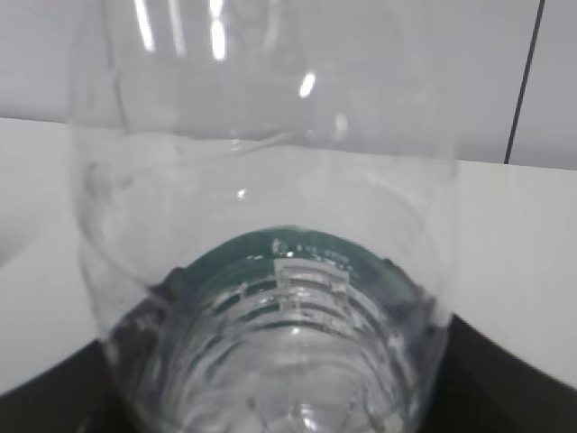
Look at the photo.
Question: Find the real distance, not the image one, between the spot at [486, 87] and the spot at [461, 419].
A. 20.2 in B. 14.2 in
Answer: B

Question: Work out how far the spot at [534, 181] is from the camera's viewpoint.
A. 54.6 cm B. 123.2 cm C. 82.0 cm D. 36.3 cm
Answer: D

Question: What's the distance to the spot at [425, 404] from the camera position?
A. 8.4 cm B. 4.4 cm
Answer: A

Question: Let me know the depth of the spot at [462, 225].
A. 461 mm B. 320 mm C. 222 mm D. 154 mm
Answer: B

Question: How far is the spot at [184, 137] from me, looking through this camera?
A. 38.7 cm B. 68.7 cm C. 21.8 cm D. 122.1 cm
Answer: A

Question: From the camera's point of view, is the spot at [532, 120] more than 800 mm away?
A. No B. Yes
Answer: A

